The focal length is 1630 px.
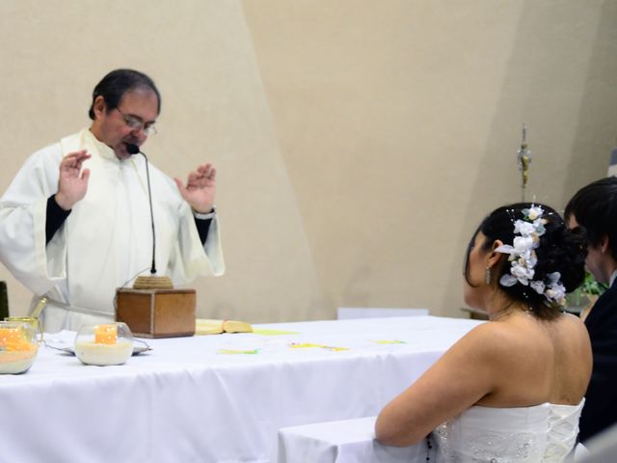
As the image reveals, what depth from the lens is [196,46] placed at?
12.5 meters

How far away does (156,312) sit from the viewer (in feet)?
19.6

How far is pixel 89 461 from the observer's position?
430 cm

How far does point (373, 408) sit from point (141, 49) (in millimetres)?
6730

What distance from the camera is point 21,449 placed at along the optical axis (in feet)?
13.4

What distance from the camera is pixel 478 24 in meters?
14.4

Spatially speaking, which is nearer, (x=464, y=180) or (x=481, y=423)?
(x=481, y=423)

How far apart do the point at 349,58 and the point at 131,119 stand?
6178 mm

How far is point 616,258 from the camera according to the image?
521 cm

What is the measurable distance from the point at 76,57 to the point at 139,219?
11.7ft

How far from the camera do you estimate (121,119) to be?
790 cm

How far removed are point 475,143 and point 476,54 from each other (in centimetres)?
78

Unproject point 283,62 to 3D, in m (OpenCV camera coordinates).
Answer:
(-0.20, -1.40, 13.54)

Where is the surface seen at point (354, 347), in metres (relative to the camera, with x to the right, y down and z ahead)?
(0.16, 0.41, 5.82)

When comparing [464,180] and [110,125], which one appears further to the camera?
[464,180]

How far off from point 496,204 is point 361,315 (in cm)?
176

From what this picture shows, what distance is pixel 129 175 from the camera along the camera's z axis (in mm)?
8227

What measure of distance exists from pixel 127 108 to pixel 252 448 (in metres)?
3.24

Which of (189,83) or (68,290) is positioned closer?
(68,290)

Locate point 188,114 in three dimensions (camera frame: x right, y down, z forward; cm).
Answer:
(-91, -89, 1241)

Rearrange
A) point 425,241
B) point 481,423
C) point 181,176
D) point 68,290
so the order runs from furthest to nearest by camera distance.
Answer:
point 425,241, point 181,176, point 68,290, point 481,423

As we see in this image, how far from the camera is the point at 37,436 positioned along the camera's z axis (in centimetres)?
414

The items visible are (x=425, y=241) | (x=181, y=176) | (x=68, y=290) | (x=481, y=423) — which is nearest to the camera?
(x=481, y=423)
